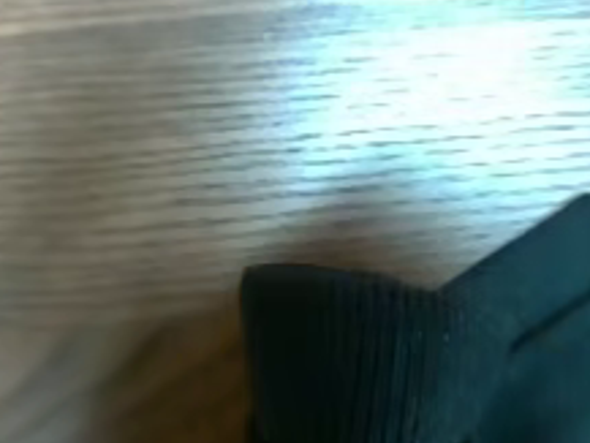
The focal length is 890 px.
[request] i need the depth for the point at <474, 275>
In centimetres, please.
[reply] Looks like 27.2 cm.
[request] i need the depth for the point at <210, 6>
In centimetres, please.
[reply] Looks like 26.6 cm.
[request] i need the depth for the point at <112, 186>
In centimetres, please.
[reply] Looks like 27.0 cm.
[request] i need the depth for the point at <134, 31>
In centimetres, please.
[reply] Looks like 26.7 cm.
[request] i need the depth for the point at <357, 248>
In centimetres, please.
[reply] Looks like 27.2 cm.
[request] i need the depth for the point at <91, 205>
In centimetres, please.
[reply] Looks like 27.0 cm.
